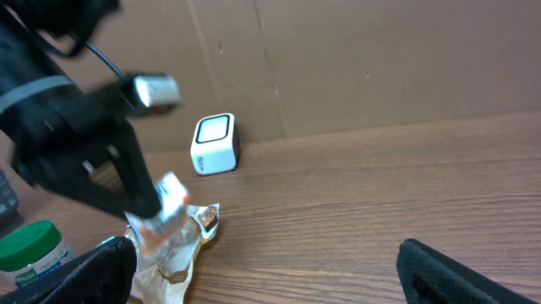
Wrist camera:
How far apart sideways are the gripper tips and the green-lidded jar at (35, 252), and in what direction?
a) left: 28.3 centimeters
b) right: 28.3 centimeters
a) left: 28.3 centimeters
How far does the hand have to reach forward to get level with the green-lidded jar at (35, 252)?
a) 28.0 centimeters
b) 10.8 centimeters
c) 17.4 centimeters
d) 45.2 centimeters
c) 17.4 centimeters
